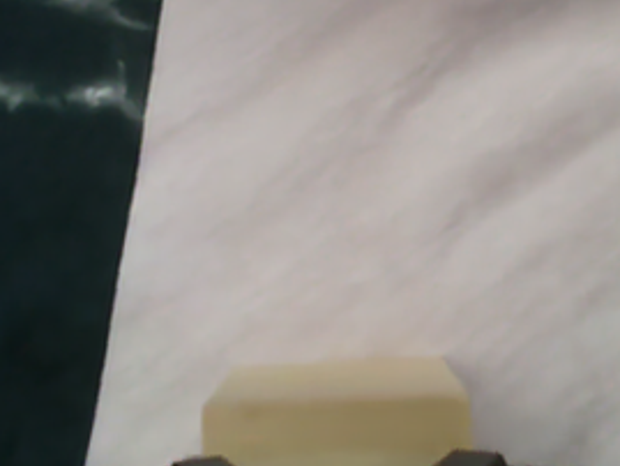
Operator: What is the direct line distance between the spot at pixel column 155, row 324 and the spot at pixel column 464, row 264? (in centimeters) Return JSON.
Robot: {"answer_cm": 8.8}
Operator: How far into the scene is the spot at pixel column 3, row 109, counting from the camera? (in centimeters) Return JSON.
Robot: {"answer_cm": 29.3}
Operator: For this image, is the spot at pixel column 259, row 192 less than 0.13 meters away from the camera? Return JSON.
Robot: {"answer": false}
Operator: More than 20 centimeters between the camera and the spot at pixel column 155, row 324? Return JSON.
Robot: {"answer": true}
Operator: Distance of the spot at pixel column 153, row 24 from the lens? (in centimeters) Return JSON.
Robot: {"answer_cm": 29.0}
